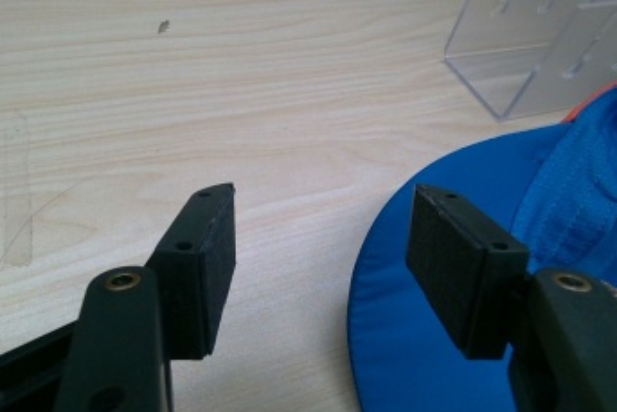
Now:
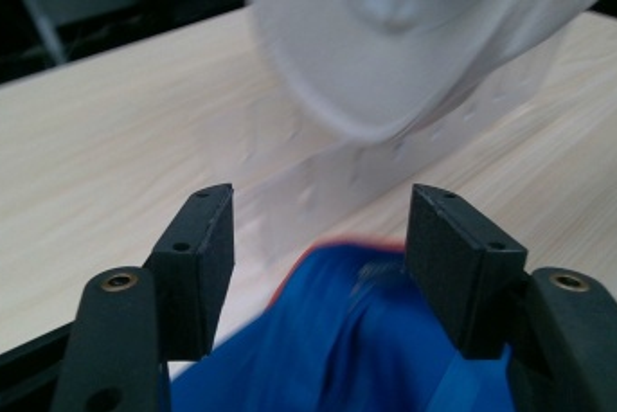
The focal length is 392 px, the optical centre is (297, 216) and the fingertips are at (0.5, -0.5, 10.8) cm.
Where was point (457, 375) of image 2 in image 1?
out of view
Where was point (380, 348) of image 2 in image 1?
out of view
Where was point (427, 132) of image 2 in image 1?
out of view
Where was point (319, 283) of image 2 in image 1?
[607, 130]
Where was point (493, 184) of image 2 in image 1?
out of view
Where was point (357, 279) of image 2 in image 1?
out of view
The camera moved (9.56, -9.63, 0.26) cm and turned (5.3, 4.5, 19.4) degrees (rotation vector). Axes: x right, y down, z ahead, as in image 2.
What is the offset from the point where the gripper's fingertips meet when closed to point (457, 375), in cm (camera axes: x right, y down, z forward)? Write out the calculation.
In image 1: out of view, so can't triangulate
Estimated depth ≈ 15.5 cm
Right of the camera = (x − centre x) × depth ÷ focal length = (457 − 297) × 15.5 ÷ 392 = 6.3 cm
Down from the camera = (y − centre y) × depth ÷ focal length = (375 − 216) × 15.5 ÷ 392 = 6.3 cm
From the fingertips = (right, down, depth) − fingertips = (6.3, 6.3, 15.5) − (0.5, -0.5, 10.8) = (5.8, 6.8, 4.7) cm
Between the fingers? no
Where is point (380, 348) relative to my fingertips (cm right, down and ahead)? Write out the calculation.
In image 1: out of view, so can't triangulate
Estimated depth ≈ 17.2 cm
Right of the camera = (x − centre x) × depth ÷ focal length = (380 − 297) × 17.2 ÷ 392 = 3.6 cm
Down from the camera = (y − centre y) × depth ÷ focal length = (348 − 216) × 17.2 ÷ 392 = 5.8 cm
From the fingertips = (right, down, depth) − fingertips = (3.6, 5.8, 17.2) − (0.5, -0.5, 10.8) = (3.1, 6.3, 6.4) cm
Between the fingers? no
